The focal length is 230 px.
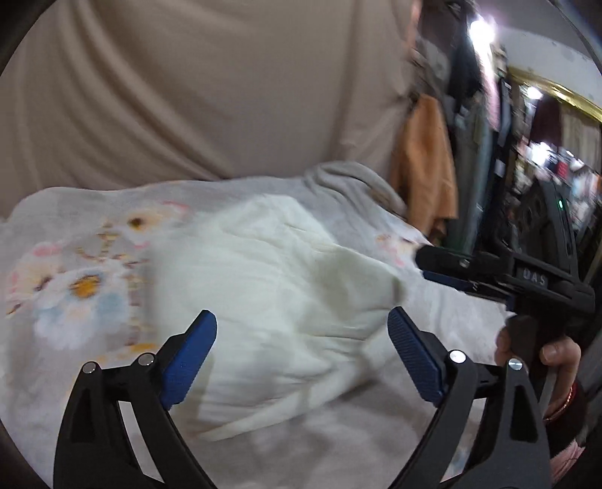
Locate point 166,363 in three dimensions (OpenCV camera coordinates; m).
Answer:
(-0.049, 0.043, 0.066)

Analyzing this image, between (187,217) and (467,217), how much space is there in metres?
0.95

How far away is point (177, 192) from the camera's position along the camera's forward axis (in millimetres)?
531

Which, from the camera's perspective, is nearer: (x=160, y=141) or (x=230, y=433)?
(x=230, y=433)

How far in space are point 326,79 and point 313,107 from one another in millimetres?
106

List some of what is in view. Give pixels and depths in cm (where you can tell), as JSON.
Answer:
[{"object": "beige curtain", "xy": [196, 94], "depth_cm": 43.9}, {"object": "cream-white garment", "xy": [275, 286]}, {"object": "orange cloth", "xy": [425, 158], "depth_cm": 69.6}, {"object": "grey floral blanket", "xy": [72, 271]}]

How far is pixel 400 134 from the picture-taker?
0.76 m

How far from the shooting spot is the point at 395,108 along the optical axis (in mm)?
727

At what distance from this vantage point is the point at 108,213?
419mm

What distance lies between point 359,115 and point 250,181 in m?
0.43

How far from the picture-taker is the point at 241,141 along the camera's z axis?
0.60 meters

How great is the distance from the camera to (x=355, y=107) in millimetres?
655

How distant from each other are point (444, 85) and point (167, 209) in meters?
1.13

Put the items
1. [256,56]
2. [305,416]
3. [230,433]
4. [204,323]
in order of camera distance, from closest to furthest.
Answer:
[204,323], [230,433], [305,416], [256,56]

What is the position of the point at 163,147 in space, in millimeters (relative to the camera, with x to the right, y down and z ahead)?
(-357, -254, 488)

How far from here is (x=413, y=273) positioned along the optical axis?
0.48 metres

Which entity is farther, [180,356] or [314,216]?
[314,216]

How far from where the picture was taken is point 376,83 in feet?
2.09
